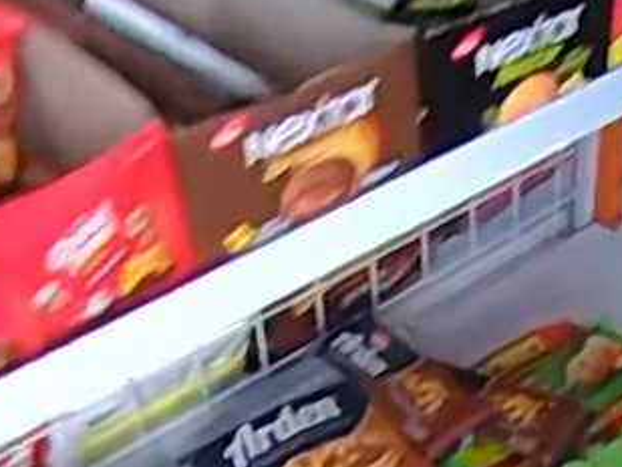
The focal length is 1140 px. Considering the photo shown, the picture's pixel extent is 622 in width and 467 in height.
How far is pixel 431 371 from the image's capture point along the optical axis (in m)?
0.89

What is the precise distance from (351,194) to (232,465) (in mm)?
377

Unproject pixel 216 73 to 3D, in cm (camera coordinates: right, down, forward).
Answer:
(-4.6, -7.8, 56.6)

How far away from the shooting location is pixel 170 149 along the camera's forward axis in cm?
45.7

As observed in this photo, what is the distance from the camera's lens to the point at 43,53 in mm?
538

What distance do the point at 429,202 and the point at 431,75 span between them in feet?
0.22

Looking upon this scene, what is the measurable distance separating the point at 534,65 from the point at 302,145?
0.14 metres

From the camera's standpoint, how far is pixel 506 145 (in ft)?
1.88

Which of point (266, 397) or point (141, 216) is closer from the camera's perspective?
point (141, 216)

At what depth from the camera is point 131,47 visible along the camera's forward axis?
55.3cm

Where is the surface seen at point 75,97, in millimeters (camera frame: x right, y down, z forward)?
(-108, -62, 540)

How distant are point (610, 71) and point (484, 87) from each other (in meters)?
0.10

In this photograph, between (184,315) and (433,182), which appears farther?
(433,182)

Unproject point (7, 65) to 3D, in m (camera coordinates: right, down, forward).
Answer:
(-0.137, -0.076, 0.533)

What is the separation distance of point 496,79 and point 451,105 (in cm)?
2.7

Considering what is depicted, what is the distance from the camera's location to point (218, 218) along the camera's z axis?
1.596 feet

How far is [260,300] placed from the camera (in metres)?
0.52

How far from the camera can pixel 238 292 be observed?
1.663ft

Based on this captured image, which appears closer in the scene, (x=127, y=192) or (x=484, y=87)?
(x=127, y=192)

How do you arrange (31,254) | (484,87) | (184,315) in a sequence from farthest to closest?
(484,87) > (184,315) > (31,254)

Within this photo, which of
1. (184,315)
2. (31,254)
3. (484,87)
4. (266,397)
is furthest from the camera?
(266,397)

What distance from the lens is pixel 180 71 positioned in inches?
22.10

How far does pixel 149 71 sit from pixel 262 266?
0.12 m
